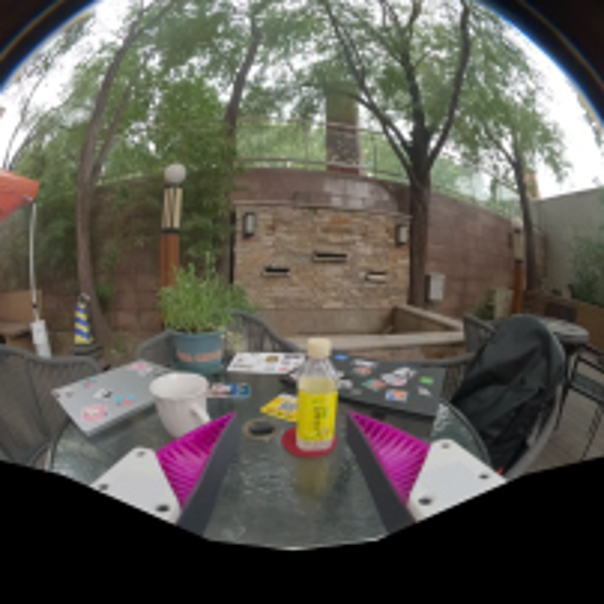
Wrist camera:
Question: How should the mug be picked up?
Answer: By its handle, keeping it upright

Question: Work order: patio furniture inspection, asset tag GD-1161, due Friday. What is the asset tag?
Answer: The asset tag is GD-1161.

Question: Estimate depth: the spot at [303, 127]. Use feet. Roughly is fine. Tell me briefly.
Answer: The spot at [303, 127] sits about 11 feet away.

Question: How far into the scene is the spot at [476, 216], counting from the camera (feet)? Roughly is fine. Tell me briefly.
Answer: Roughly 13 feet.

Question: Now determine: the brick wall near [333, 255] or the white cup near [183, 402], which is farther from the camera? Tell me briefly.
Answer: The brick wall is further away.

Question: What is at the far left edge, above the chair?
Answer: Part of a red umbrella

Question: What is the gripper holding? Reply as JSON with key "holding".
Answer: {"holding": null}

